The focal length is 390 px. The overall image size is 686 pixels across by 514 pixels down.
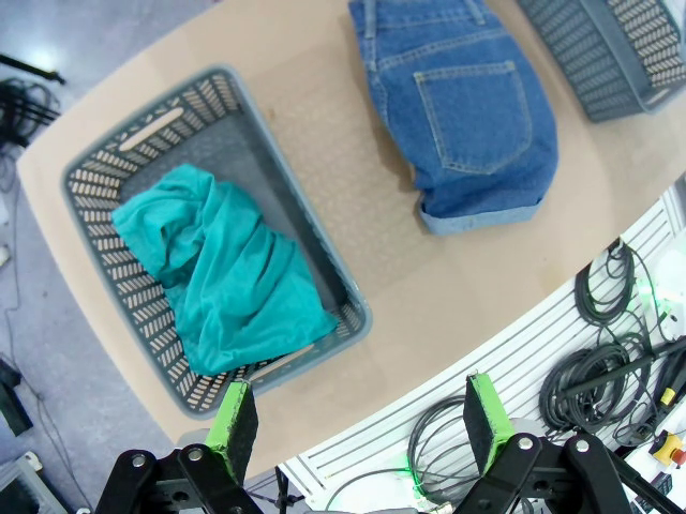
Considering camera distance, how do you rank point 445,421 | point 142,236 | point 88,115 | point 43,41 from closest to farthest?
point 142,236, point 88,115, point 445,421, point 43,41

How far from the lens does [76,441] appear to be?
1290 millimetres

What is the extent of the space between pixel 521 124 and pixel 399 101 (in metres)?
0.146

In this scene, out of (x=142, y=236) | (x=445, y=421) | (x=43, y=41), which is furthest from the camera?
(x=43, y=41)

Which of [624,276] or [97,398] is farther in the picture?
[97,398]

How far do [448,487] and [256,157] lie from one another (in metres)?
0.676

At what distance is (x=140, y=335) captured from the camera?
35.4cm

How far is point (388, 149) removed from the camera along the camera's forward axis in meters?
0.476

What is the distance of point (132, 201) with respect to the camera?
36.2 cm

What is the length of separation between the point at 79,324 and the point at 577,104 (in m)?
1.648

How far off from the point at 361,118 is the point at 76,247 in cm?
42.3

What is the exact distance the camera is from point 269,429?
49.9cm

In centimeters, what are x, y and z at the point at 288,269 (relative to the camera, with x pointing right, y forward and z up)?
(-5.8, 42.5, -1.2)

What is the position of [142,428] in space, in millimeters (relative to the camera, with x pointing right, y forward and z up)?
(-794, 1312, -678)

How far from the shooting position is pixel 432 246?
0.492m

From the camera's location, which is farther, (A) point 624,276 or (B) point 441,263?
(A) point 624,276

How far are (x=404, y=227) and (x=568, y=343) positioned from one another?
0.469 m

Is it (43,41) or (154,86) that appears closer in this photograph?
(154,86)

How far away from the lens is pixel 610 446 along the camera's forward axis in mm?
710

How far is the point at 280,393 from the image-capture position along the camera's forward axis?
0.496 m

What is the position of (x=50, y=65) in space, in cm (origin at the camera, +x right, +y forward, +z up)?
(-122.9, 116.9, 81.4)

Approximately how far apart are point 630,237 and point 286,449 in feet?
2.551

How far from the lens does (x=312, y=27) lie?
1.485 ft
